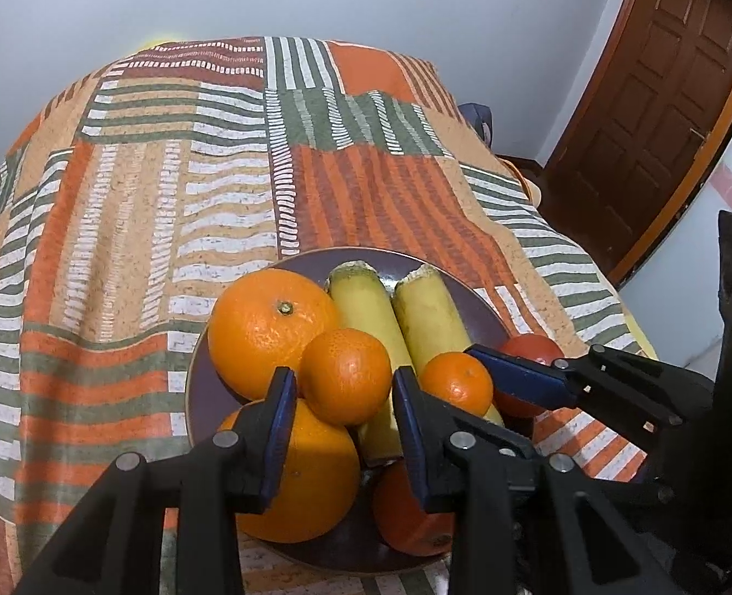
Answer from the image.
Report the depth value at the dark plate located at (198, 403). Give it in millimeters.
The dark plate located at (198, 403) sits about 144 mm away.

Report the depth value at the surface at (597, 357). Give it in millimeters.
The surface at (597, 357) sits about 129 mm away.

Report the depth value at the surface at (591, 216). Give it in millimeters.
The surface at (591, 216) sits about 1611 mm away.

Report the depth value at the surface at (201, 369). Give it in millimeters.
The surface at (201, 369) sits about 155 mm away.

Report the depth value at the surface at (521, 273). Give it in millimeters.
The surface at (521, 273) sits about 273 mm away.

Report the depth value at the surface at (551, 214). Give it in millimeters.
The surface at (551, 214) sits about 1871 mm away.

